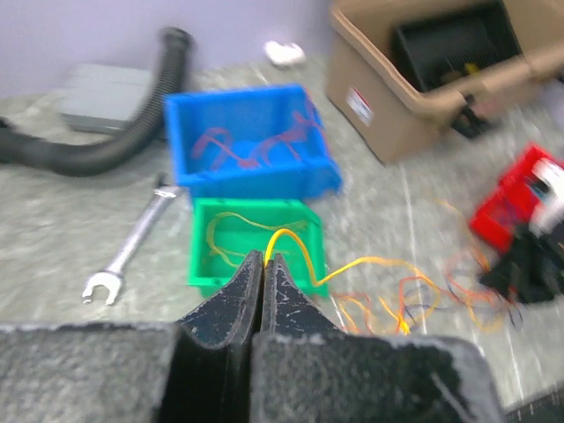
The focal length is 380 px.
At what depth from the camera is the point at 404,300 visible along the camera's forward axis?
0.548 m

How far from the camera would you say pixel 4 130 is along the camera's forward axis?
0.547m

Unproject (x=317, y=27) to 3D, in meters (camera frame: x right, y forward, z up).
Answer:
(0.071, 0.750, 0.363)

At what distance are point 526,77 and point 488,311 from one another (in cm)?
36.1

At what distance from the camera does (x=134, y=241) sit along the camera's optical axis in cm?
54.1

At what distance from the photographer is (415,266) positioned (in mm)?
576

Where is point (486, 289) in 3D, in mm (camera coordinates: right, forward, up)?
(311, 570, -118)

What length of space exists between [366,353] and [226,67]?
2.551ft

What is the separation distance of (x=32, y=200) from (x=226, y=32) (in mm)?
429

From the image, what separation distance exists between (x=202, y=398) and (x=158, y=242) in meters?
0.530

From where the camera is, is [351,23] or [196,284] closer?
[196,284]

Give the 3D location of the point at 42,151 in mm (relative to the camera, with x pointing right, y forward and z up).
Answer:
(-333, 529, 84)

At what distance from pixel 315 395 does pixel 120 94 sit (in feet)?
2.213

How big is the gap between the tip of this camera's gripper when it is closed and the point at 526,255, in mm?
400

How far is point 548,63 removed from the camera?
584 mm

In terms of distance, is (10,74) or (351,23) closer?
(351,23)

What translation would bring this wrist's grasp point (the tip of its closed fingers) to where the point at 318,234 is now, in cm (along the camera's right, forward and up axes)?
(5.7, 39.0, -1.5)

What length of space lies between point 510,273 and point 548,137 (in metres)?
0.435

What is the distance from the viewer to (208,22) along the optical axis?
2.181 feet

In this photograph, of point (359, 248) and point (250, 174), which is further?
point (359, 248)

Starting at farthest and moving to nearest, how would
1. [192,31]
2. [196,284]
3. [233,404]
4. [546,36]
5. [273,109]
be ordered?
[546,36]
[192,31]
[273,109]
[196,284]
[233,404]

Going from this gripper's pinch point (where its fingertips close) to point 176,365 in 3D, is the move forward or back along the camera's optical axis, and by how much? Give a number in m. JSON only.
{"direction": "back", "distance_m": 0.113}

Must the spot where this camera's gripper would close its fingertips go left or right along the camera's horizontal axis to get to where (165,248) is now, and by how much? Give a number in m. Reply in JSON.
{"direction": "left", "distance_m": 0.162}

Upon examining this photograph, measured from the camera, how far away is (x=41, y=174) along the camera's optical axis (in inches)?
22.97

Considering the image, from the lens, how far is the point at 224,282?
44.8cm

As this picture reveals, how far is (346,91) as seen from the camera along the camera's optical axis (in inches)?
26.00

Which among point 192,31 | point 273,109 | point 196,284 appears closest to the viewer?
point 196,284
